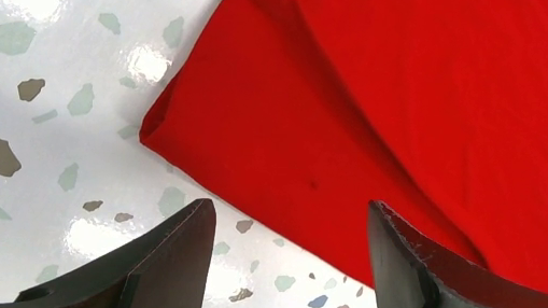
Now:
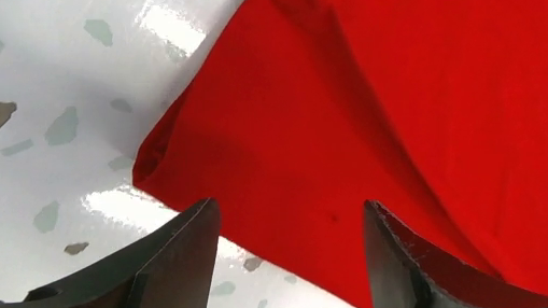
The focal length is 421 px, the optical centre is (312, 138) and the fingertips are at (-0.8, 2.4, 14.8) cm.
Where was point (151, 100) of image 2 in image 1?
[152, 79]
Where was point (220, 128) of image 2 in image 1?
[209, 103]
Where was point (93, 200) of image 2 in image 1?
[106, 164]
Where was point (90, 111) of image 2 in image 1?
[104, 87]
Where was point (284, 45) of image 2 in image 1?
[259, 33]
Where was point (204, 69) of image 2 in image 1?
[194, 53]
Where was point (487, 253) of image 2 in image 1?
[460, 224]
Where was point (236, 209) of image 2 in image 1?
[226, 172]
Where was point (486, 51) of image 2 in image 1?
[434, 40]
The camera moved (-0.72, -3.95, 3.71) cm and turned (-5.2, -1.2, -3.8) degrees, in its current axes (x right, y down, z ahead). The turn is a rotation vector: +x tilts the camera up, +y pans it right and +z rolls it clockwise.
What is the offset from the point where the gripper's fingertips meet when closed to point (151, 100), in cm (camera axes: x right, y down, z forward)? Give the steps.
Same point in image 1: (152, 79)
Lens distortion: small
With the camera's turn undone = (152, 79) rotated by (5.2, 1.2, 3.8) degrees = (165, 30)
Shift in y = 30 - 100 = -70 px
Pixels from centre = 30 - 138 = -108 px
Depth = (focal length * move down - pixels from centre * move ahead) / shift = (421 * (-3.95) - (-108) * 3.71) / (-70) = (-1662.95 - (-400.68)) / (-70) = -1262.27 / (-70) = 18.0 cm
Right of the camera = (x - centre x) * depth / focal length = (151 - 312) * 18.0 / 421 = -6.9 cm
Down from the camera = (y - centre y) * depth / focal length = (100 - 138) * 18.0 / 421 = -1.6 cm
From the fingertips = (right, down, depth) - fingertips = (-6.9, -1.6, 18.0) - (-0.8, 2.4, 14.8) = (-6.1, -4.0, 3.2) cm
Is that point where the fingertips would close? no
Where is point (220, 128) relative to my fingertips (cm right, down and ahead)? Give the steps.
Same point in image 1: (209, 103)
Lens distortion: small
With the camera's turn undone = (209, 103) rotated by (5.2, 1.2, 3.8) degrees = (221, 58)
Shift in y = 58 - 128 = -70 px
Pixels from centre = 58 - 138 = -80 px
Depth = (focal length * move down - pixels from centre * move ahead) / shift = (421 * (-3.95) - (-80) * 3.71) / (-70) = (-1662.95 - (-296.8)) / (-70) = -1366.15 / (-70) = 19.5 cm
Right of the camera = (x - centre x) * depth / focal length = (220 - 312) * 19.5 / 421 = -4.3 cm
Down from the camera = (y - centre y) * depth / focal length = (128 - 138) * 19.5 / 421 = -0.5 cm
From the fingertips = (right, down, depth) - fingertips = (-4.3, -0.5, 19.5) - (-0.8, 2.4, 14.8) = (-3.5, -2.9, 4.7) cm
Is that point where the fingertips would close? no
